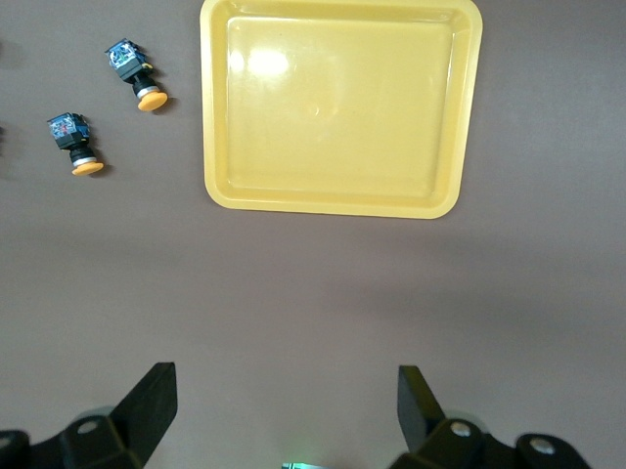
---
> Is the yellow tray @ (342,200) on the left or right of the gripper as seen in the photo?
Right
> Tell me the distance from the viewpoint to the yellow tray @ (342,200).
51.9 cm
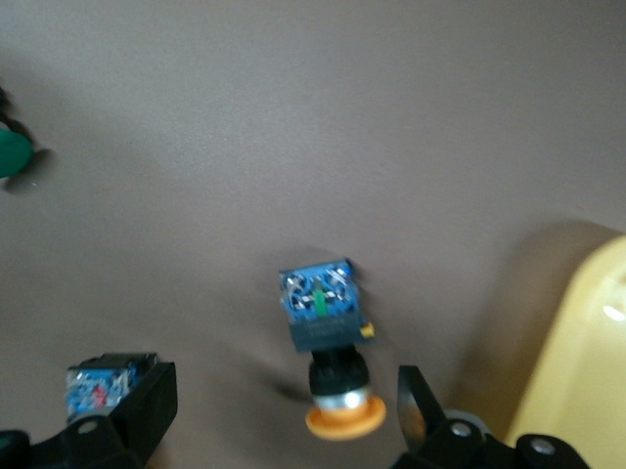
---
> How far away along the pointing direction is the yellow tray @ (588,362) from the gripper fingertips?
2.5 cm
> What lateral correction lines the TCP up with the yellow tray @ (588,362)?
Right 15.0 cm
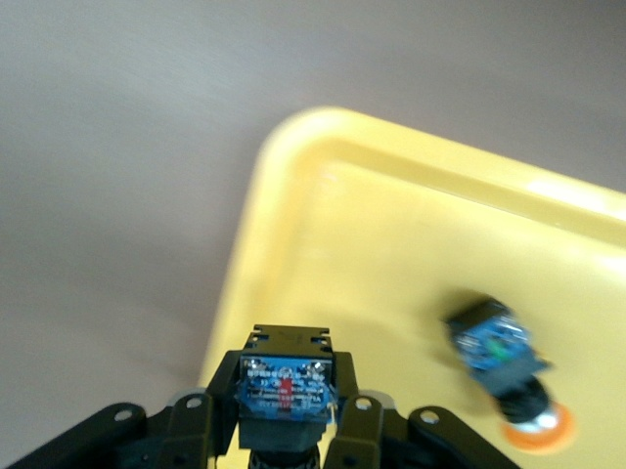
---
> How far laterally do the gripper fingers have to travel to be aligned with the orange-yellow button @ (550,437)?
Right 14.4 cm
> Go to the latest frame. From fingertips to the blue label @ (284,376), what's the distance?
3.7 cm
